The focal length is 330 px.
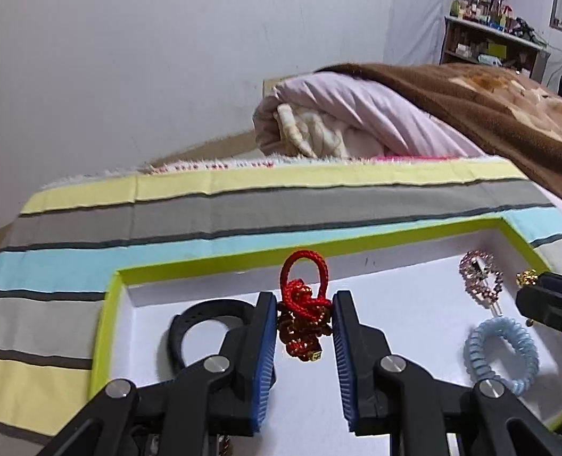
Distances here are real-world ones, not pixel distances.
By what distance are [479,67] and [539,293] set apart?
1.114 meters

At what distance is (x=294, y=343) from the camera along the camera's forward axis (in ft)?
0.384

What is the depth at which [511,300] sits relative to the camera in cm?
19.0

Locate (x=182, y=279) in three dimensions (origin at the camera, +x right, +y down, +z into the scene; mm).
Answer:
(-58, 30, 183)

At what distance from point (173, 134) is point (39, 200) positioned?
940 millimetres

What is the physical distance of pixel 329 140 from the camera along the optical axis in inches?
21.11

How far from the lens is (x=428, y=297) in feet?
0.643

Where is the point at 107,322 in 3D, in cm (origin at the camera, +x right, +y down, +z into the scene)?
(-8.9, 4.9, 14.6)

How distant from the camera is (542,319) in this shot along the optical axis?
0.409 ft

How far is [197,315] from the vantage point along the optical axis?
17.5 cm

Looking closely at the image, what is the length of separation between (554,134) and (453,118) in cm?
32.0

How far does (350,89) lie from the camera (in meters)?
0.523

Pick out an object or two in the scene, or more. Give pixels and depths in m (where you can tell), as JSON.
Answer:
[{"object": "striped cloth", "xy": [148, 218], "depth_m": 0.254}, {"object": "rolled pink quilt", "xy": [350, 117], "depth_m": 0.519}, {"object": "light blue spiral hair tie", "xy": [502, 351]}, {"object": "black band", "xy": [201, 324]}]

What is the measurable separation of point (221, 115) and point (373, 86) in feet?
2.690

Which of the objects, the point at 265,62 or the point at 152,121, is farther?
the point at 265,62

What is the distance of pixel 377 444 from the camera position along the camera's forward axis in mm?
128

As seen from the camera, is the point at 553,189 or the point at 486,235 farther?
the point at 553,189

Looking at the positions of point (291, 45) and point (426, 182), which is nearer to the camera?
point (426, 182)
